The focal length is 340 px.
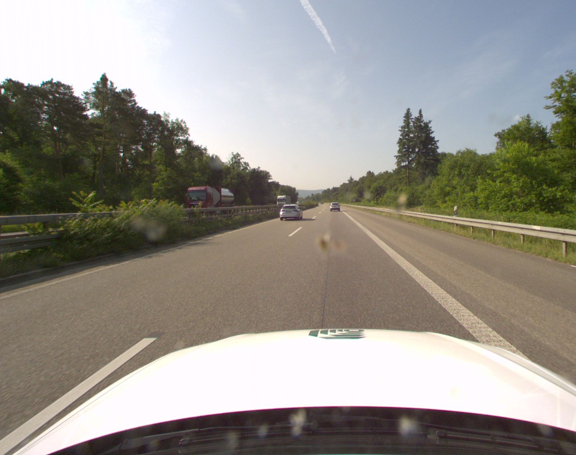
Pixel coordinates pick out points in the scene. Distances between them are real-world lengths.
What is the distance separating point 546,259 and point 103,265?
1163 cm

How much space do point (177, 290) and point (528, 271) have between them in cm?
717

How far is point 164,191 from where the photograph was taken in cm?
7759

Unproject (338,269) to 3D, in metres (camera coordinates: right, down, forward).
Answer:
(1.21, 0.95, 7.79)

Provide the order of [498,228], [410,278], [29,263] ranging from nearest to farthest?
1. [410,278]
2. [29,263]
3. [498,228]

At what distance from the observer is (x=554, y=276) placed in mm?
6300

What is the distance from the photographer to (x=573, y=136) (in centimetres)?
3031

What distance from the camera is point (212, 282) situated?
7.11 meters

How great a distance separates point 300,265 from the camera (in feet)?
28.0

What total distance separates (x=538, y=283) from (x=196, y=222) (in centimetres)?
1605

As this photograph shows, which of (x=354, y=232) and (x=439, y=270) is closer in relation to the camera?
(x=439, y=270)

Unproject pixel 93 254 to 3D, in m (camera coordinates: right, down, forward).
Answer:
(-5.34, 0.70, 10.38)

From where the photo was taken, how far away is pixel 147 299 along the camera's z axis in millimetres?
6104

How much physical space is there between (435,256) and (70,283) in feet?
28.5

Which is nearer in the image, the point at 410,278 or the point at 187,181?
the point at 410,278

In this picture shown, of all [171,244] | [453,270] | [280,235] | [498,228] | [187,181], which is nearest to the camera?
[453,270]

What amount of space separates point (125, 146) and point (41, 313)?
55.2 meters

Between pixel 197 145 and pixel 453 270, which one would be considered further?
pixel 197 145

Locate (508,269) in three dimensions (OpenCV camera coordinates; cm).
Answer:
(506, 96, 724)

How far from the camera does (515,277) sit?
6.31 metres

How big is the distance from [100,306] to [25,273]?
375cm

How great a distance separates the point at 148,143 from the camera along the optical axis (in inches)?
2470

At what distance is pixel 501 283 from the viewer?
593 cm
